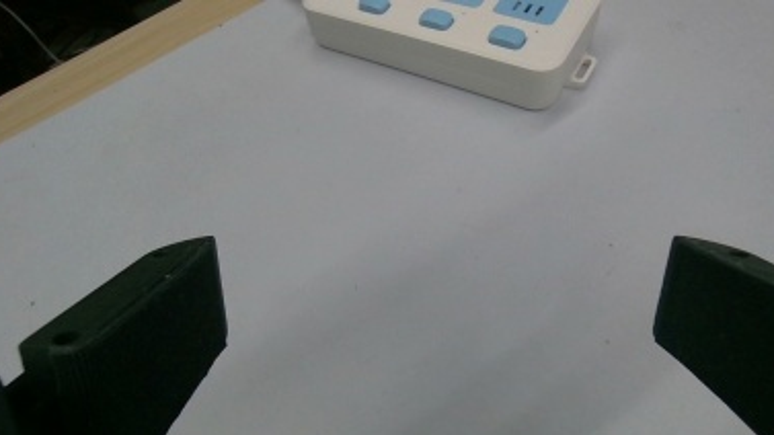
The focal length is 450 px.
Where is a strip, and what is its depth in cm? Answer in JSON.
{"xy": [465, 40], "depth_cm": 23.4}
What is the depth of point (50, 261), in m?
0.247
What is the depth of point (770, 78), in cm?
22.8
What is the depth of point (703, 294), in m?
0.083
